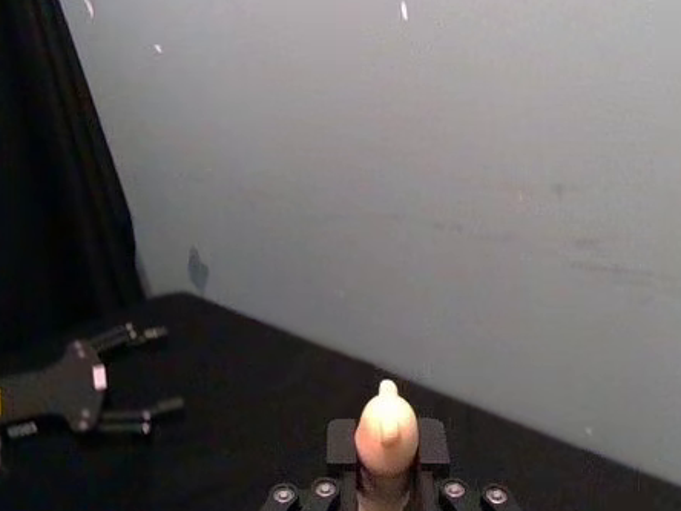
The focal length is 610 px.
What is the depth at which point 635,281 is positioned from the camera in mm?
414

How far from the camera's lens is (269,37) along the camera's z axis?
61.9 centimetres

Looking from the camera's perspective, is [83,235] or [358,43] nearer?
[358,43]

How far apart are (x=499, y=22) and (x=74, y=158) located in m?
0.790

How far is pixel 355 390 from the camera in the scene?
2.037 ft

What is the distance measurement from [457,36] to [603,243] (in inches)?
7.44

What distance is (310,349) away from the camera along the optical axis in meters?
0.725

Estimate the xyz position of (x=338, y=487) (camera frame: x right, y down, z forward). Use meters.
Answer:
(0.000, 0.052, 0.136)

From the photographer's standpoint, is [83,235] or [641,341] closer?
[641,341]

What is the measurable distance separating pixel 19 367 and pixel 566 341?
0.714 metres

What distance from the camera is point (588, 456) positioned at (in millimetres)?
472

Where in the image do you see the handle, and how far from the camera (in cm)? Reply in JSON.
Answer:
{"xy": [385, 453], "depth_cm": 14.3}

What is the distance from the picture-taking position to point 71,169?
992mm

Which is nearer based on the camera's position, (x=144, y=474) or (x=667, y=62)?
(x=667, y=62)

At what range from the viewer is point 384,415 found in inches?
5.68

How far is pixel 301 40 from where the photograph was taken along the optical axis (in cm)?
58.5

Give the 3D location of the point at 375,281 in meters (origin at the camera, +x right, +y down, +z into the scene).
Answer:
(0.036, 0.027, 0.623)

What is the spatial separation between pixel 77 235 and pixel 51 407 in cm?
65.8
